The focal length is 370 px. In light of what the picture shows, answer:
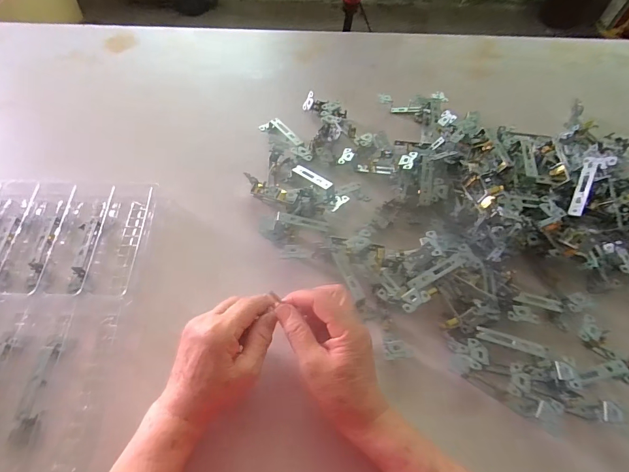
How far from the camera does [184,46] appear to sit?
2.321 ft

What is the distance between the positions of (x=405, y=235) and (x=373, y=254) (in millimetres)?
67

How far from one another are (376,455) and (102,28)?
85.0cm

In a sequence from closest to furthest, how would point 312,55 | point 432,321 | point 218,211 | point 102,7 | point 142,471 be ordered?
point 142,471
point 432,321
point 218,211
point 312,55
point 102,7

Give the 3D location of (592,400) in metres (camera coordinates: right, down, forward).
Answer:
(0.280, 0.167, 0.410)

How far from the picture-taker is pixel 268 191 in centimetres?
49.7

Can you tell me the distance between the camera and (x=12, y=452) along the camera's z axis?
0.33 meters

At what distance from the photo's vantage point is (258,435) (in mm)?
351

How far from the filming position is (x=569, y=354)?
0.43 meters

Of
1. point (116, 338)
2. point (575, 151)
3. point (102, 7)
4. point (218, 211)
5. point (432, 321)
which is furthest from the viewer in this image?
point (102, 7)

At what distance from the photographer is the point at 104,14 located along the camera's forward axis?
6.313 feet

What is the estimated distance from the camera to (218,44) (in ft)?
2.33

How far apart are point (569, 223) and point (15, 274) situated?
2.292 feet

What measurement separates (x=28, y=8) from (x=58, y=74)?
1433mm

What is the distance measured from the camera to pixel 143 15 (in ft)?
6.34

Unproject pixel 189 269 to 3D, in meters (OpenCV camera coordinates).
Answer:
(-0.163, 0.044, 0.467)

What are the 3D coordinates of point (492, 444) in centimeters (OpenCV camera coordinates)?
(17.8, 21.1, 39.7)

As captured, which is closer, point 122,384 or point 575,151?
point 122,384

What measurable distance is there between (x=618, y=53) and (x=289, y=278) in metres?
0.73

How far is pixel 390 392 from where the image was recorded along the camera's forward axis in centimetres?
40.8

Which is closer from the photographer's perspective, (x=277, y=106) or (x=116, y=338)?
(x=116, y=338)

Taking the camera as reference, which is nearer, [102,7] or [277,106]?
[277,106]

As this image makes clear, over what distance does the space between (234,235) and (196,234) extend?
0.05 meters
